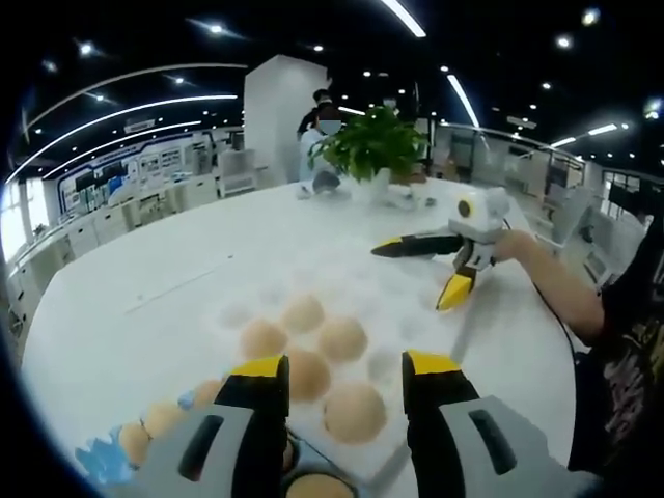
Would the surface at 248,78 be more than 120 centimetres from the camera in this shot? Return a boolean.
True
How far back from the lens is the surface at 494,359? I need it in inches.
7.0 inches.
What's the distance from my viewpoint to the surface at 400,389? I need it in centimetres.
14.0 centimetres.
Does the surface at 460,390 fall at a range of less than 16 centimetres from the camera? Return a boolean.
True
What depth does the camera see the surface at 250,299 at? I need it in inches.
9.4 inches.
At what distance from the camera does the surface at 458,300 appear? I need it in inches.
7.8 inches.
